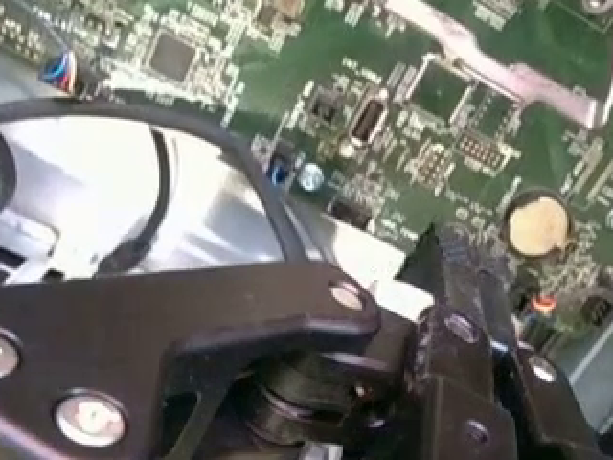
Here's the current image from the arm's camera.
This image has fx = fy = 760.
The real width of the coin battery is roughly 2.2 centimeters.
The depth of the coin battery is 24.2 centimeters.
